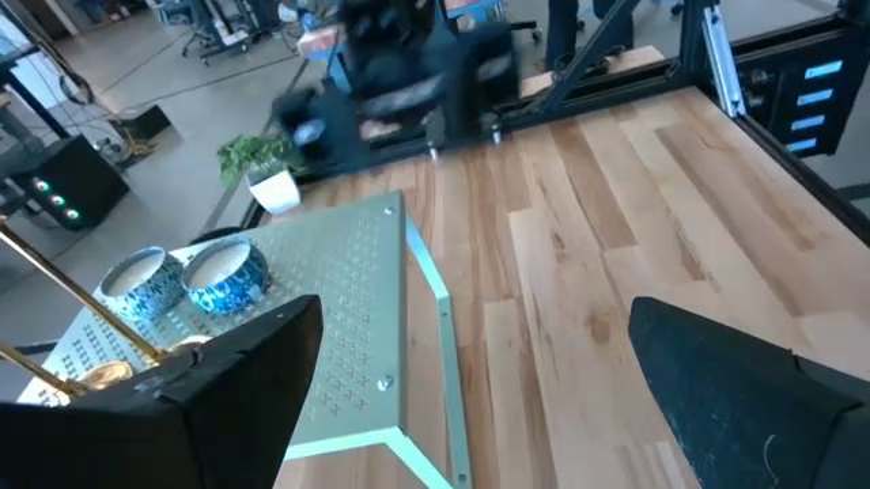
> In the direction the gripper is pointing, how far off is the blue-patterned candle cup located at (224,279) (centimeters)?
20.5 centimeters
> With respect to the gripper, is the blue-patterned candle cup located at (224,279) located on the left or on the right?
left
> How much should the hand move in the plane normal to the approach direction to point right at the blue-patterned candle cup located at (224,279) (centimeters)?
17.1 centimeters left and 7.9 centimeters down
